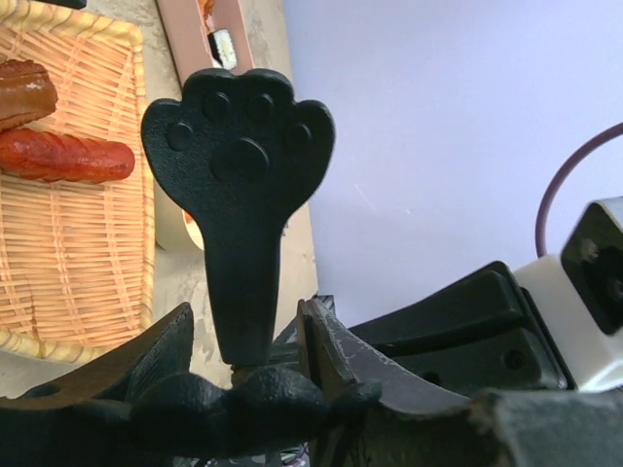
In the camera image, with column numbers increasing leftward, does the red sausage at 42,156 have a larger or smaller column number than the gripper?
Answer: larger
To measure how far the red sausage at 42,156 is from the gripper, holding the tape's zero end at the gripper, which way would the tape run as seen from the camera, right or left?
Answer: left
